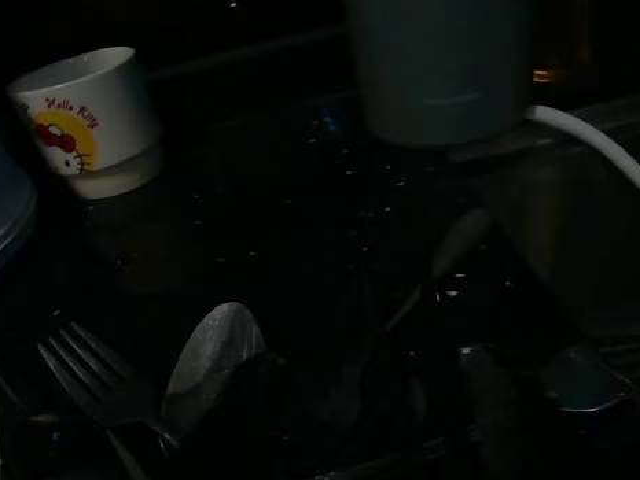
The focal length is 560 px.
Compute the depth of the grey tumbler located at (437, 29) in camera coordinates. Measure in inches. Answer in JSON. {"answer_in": 12.3}
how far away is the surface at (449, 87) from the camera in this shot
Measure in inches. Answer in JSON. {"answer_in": 12.9}
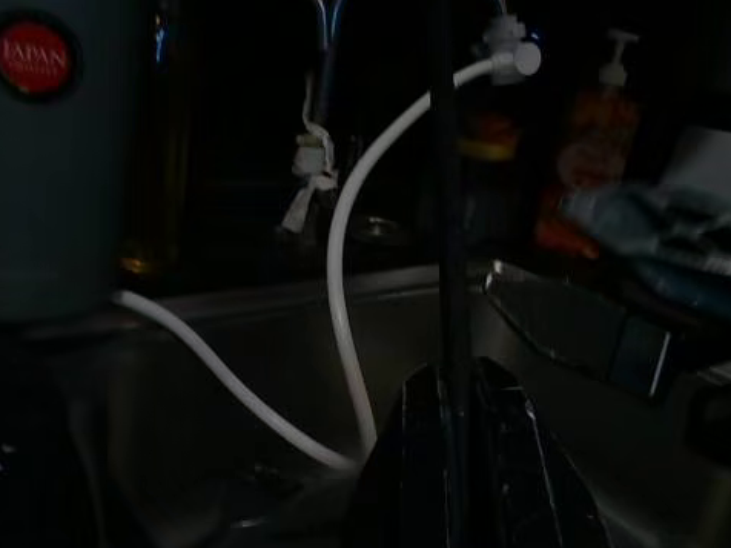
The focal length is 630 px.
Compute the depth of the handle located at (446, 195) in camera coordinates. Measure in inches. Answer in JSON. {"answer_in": 4.2}
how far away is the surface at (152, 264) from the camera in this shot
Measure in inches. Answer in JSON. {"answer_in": 19.8}
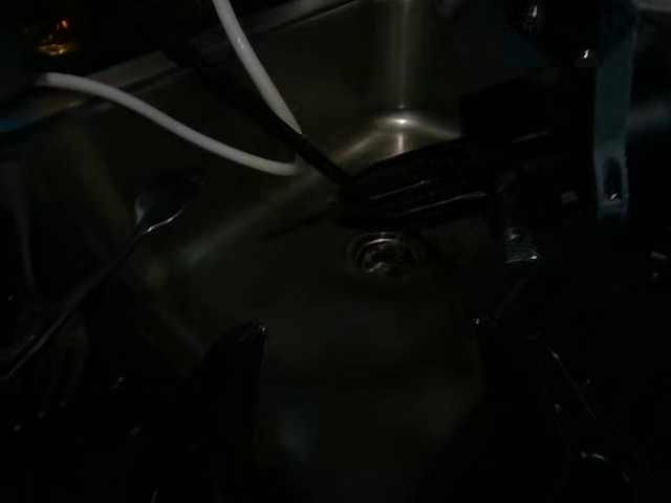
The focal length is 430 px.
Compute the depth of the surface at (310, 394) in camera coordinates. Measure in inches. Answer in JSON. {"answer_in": 14.5}
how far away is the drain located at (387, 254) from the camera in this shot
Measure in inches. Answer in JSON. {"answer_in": 19.1}
